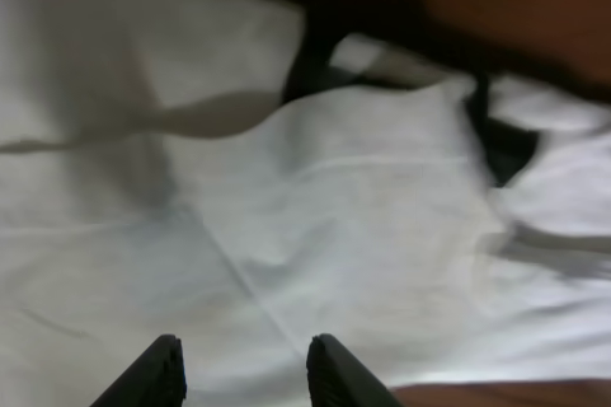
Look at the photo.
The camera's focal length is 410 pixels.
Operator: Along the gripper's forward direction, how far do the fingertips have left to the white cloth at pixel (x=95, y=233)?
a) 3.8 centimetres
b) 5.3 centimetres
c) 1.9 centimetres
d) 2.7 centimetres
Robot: b
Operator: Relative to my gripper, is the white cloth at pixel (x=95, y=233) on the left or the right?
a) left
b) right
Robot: a
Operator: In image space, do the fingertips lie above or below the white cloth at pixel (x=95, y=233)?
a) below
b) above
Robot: a
